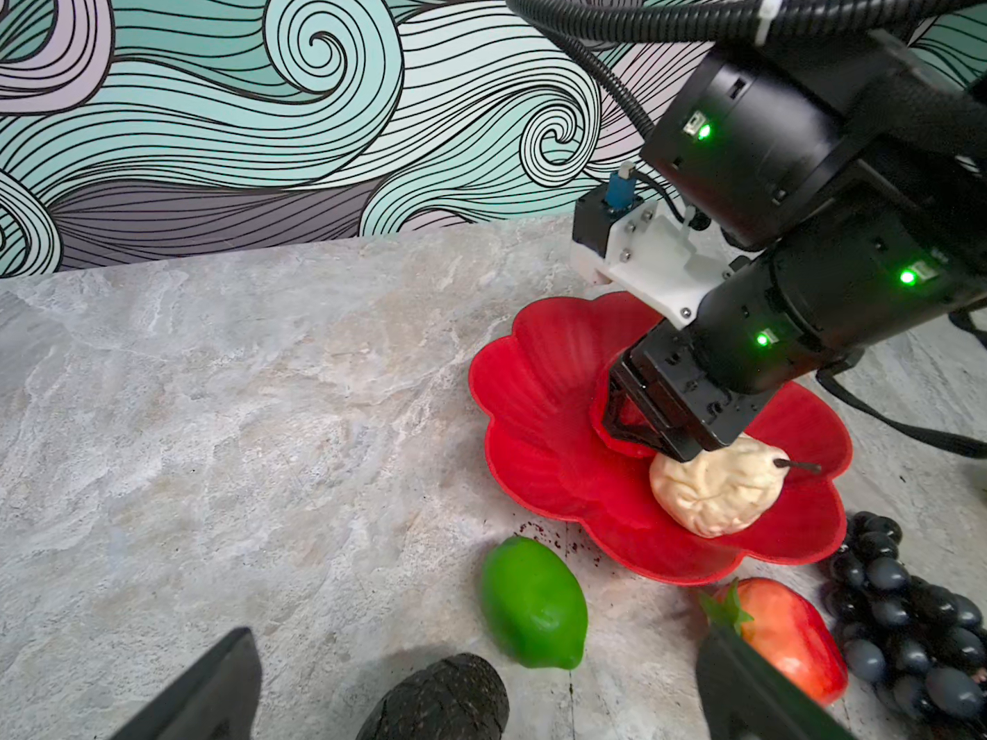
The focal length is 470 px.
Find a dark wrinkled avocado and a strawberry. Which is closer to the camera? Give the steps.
Dark wrinkled avocado: at (429, 736), depth ≈ 18.6 cm
Strawberry: at (767, 612), depth ≈ 23.1 cm
Compare the depths: 18.6 < 23.1
Closer: dark wrinkled avocado
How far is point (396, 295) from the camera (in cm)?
50.0
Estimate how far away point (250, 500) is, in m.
0.320
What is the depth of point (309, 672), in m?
0.250
